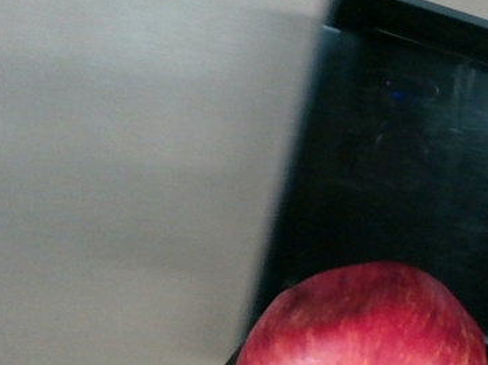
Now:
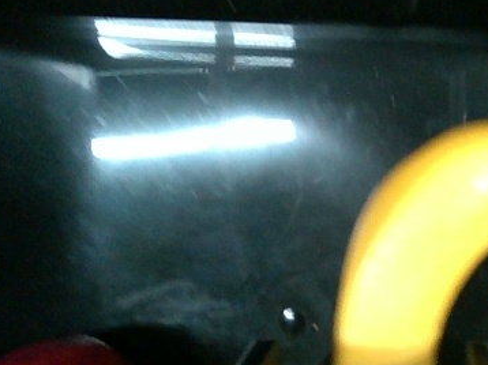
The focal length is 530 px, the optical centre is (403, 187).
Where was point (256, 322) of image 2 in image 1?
out of view
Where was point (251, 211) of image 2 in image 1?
out of view
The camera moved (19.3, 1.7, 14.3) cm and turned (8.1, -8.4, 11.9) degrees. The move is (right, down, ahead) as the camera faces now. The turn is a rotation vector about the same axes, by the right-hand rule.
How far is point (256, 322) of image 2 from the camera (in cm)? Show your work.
Same point in image 1: out of view, so can't triangulate
Depth by eye ≈ 20.0 cm
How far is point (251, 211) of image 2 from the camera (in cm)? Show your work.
Same point in image 1: out of view, so can't triangulate
Depth by eye ≈ 19.7 cm
